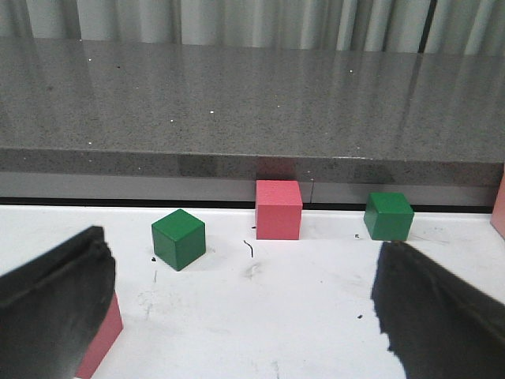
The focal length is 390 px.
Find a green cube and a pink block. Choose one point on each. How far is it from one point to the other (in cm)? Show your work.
Green cube: at (179, 232), depth ≈ 46.4 cm
Pink block: at (279, 204), depth ≈ 50.0 cm
Gap in the image plane ≈ 12.6 cm
Depth gap = 50.0 − 46.4 = 3.6 cm
Total distance = √(gap in the image plane² + depth gap²) = √(12.6² + 3.6²) = 13.1 cm
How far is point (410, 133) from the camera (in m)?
0.62
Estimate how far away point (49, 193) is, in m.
0.58
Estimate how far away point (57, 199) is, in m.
0.59
